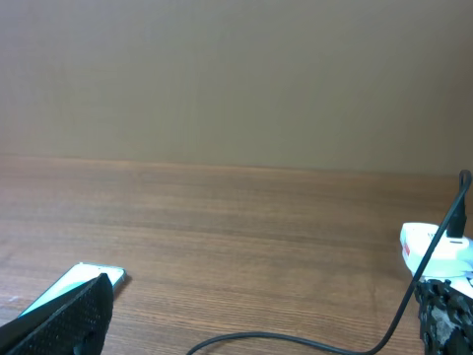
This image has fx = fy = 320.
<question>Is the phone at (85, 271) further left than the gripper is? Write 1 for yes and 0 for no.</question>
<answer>1</answer>
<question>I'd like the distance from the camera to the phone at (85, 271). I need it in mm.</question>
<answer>361mm.</answer>
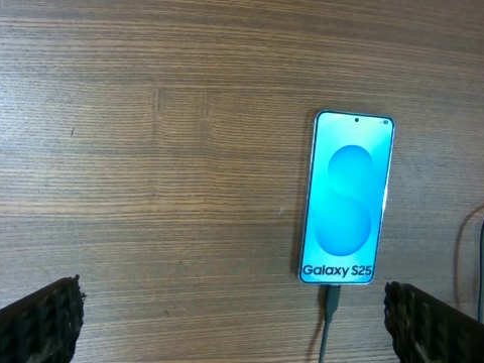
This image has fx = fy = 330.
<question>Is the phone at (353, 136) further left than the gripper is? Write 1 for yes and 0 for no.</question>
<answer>0</answer>
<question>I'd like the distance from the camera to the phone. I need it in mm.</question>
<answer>266mm.</answer>
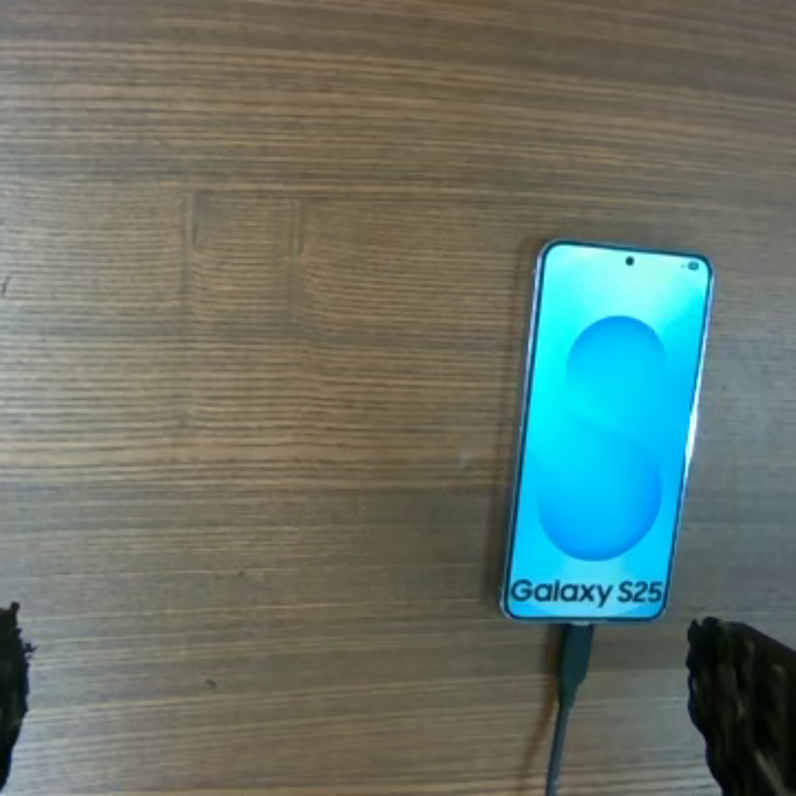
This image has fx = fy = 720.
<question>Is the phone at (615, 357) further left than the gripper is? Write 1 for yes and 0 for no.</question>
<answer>0</answer>
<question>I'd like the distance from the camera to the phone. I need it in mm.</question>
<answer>268mm.</answer>
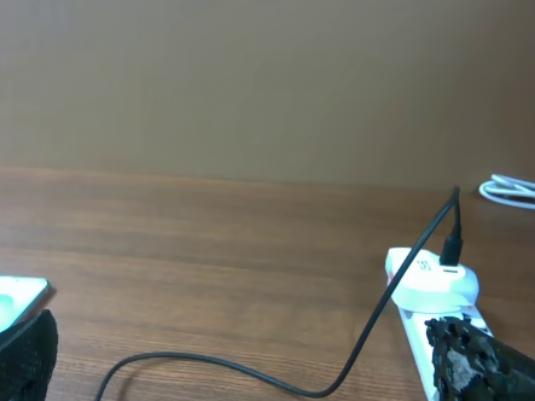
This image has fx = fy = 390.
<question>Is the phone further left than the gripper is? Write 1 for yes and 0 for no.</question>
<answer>1</answer>
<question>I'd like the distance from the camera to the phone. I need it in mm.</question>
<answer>359mm.</answer>
